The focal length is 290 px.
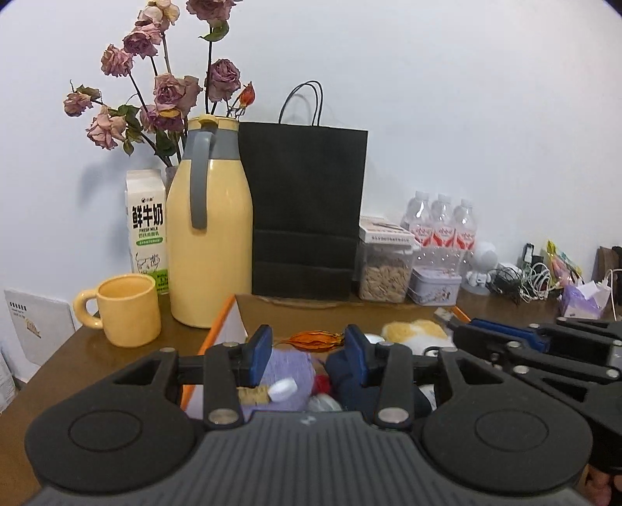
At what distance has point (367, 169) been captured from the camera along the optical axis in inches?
24.39

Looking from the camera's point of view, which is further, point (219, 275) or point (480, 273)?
point (480, 273)

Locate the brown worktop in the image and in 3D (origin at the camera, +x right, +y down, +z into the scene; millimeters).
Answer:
[78, 350], at (-331, 129, 303)

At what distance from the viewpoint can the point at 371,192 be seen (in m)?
0.636

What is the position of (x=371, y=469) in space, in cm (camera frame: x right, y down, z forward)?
(1.2, 3.9, 4.3)

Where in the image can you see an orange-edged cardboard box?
[218, 331]

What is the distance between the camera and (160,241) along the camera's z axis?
0.482 m

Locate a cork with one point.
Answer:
(255, 394)

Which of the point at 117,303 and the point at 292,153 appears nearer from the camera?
the point at 117,303

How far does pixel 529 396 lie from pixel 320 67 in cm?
67.1

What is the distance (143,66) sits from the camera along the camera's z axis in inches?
19.64

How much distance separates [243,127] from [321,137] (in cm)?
14.5

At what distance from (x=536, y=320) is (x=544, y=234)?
35.2 centimetres

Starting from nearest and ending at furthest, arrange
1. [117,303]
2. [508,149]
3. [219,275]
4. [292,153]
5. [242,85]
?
[117,303], [219,275], [292,153], [242,85], [508,149]

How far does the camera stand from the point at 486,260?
2.057ft

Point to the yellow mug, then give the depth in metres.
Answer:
[124,311], 0.325 metres

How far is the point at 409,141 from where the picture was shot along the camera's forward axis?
60.1 cm

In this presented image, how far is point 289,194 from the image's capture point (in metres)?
0.523

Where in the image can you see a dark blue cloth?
(342,369)

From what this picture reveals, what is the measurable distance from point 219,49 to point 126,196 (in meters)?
0.390

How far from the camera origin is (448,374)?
0.077 meters

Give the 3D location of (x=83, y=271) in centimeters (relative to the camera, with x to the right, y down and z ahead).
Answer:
(-64.7, 3.2, 64.6)

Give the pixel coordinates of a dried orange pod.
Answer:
[311,338]
